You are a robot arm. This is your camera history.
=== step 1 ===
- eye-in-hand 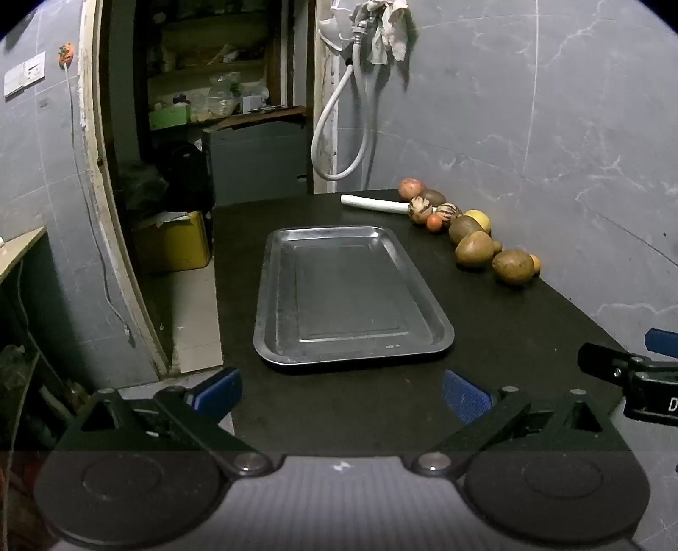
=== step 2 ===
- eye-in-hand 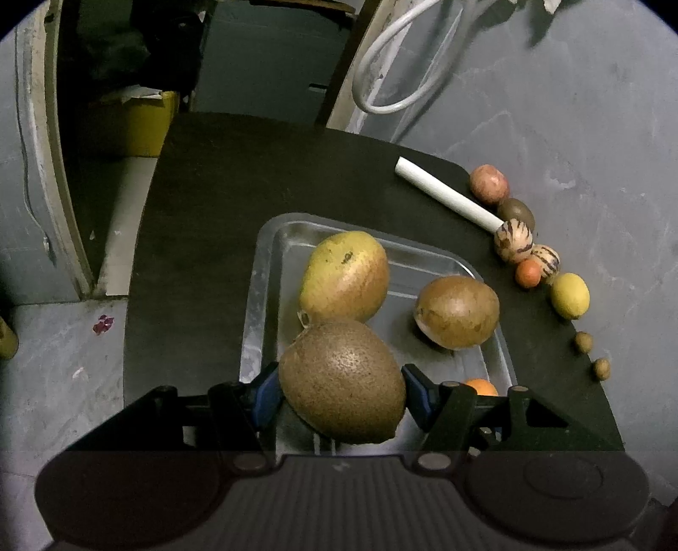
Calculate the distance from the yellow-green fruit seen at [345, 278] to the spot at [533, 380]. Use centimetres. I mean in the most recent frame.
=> roughly 21 cm
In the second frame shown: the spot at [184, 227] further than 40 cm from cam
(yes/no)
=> no
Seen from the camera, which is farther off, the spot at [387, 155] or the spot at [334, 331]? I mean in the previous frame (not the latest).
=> The spot at [387, 155] lies farther out.
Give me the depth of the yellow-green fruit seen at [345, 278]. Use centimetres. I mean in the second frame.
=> Its depth is about 17 cm.
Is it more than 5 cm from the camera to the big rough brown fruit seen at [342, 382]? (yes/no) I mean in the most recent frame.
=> yes
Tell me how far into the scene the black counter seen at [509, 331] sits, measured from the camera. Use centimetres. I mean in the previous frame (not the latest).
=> I'd estimate 34 cm.
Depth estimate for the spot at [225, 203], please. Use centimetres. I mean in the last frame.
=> The camera is 24 cm from the spot at [225, 203].
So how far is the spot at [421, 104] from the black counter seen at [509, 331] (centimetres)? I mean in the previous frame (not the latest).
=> Best guess: 56 cm.
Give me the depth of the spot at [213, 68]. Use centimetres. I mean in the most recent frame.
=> About 69 cm.
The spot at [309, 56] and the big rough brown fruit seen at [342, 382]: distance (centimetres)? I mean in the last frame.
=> About 99 cm, straight-line.
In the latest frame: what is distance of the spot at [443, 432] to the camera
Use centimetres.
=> About 8 cm.
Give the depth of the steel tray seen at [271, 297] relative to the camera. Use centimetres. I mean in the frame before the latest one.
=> Roughly 36 cm.
